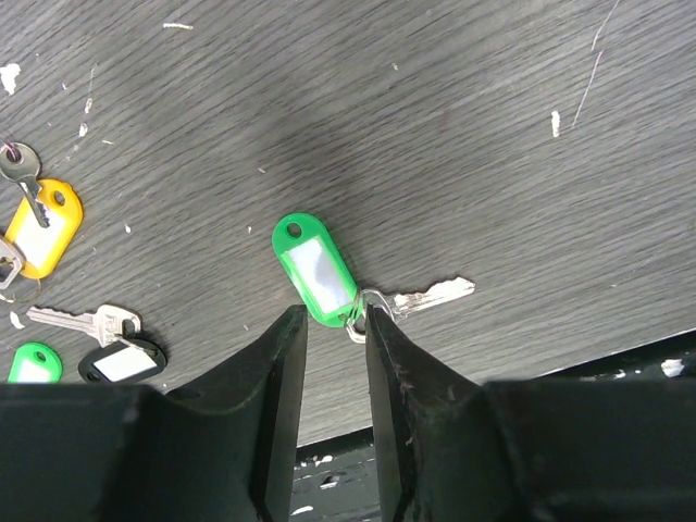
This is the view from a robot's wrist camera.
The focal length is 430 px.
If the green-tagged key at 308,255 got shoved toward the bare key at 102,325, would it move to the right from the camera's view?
no
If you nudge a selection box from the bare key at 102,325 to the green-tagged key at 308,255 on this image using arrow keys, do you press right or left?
right
